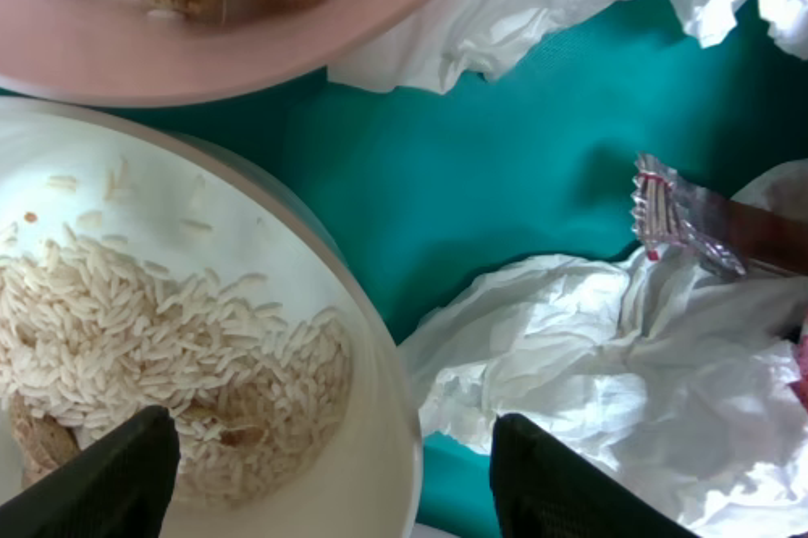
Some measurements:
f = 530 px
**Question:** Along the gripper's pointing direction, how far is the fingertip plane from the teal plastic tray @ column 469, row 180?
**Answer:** 3.9 cm forward.

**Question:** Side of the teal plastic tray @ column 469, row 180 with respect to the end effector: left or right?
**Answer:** Right.

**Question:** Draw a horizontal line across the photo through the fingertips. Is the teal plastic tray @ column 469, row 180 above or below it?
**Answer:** Above.

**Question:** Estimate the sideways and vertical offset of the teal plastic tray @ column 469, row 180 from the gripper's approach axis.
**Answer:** 3.0 cm right / 3.5 cm up.

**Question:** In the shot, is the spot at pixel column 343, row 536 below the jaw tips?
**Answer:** Yes.

